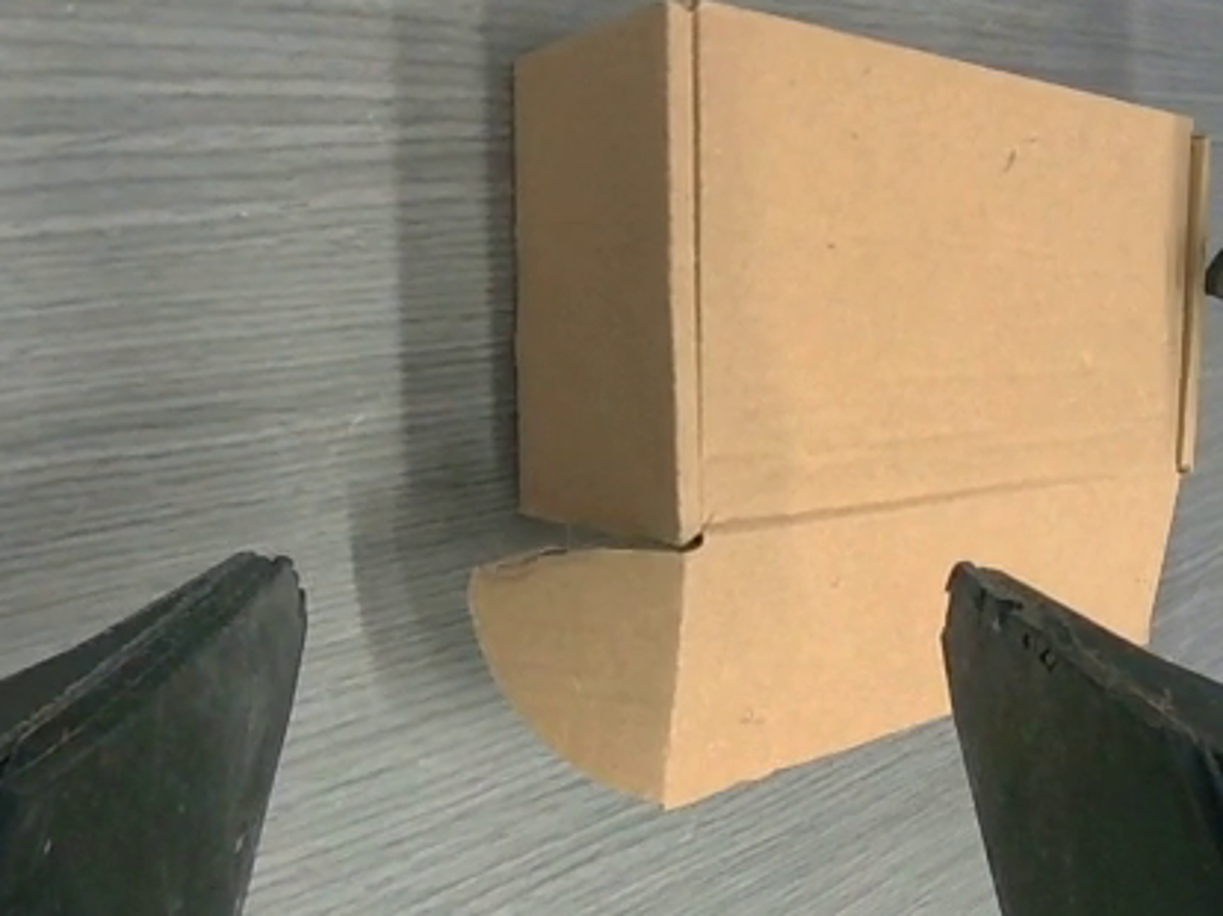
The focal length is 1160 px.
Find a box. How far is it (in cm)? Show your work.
Position in the image: (864, 296)
Endpoints: (811, 758), (873, 43)
Size in pixels = sqrt((873 - 811)^2 + (758 - 43)^2) = 718 px
Real size: about 13.8 cm
Distance from the camera = focal length * real size / size in pixels = 1160 * 13.8 / 718 = 22.3 cm
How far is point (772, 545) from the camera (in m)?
0.210
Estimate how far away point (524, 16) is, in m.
0.229
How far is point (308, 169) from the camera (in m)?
0.203
